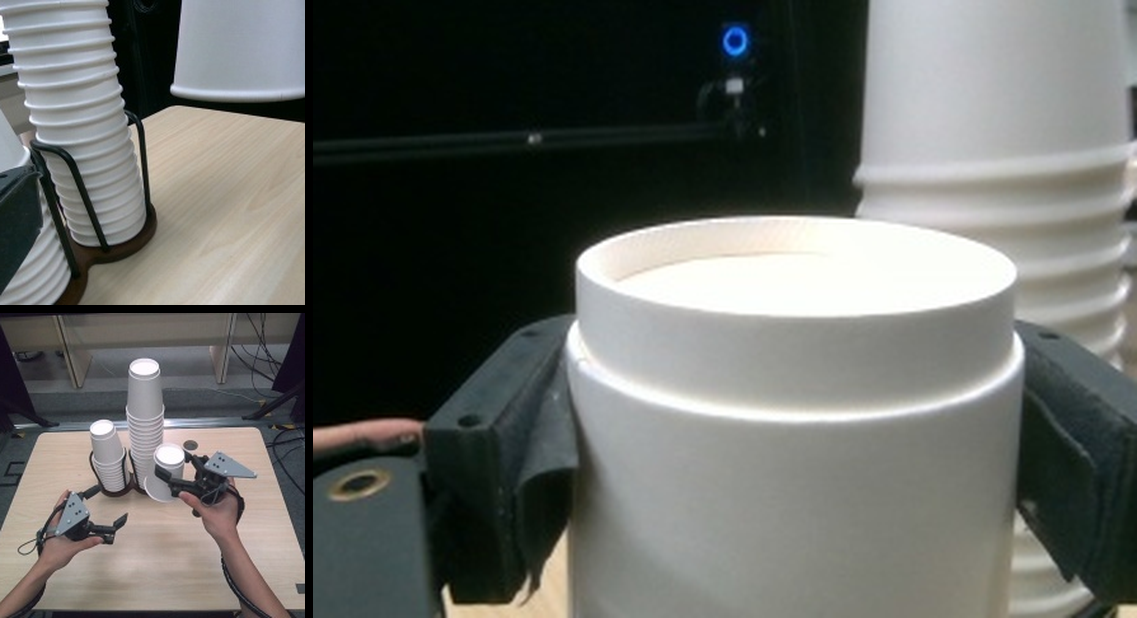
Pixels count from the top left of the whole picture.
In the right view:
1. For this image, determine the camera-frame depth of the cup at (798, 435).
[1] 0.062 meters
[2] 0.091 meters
[1]
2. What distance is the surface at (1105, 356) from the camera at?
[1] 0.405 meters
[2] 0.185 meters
[2]
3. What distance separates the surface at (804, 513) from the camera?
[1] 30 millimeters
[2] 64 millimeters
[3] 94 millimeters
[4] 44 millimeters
[2]
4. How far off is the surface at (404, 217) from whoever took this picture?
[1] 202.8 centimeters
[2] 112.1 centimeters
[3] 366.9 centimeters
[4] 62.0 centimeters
[2]
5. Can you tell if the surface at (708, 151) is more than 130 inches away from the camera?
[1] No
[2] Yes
[1]
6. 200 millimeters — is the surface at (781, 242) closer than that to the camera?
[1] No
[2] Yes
[2]
